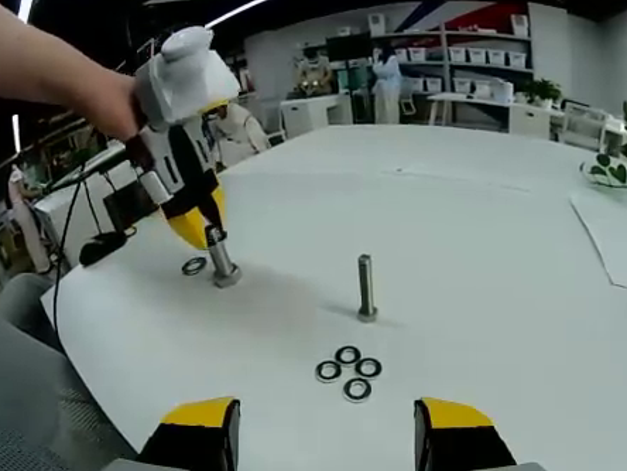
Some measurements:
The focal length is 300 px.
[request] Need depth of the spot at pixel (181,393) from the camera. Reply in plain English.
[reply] Somewhere near 199 millimeters.
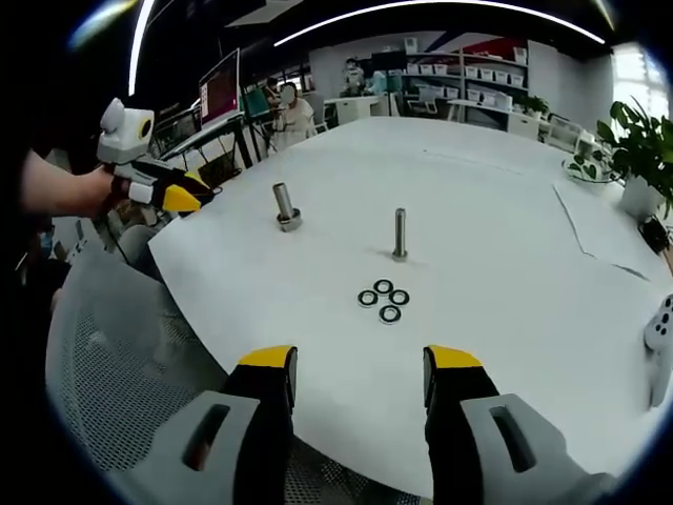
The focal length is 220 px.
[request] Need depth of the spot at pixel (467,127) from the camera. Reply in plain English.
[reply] Somewhere near 740 millimeters.
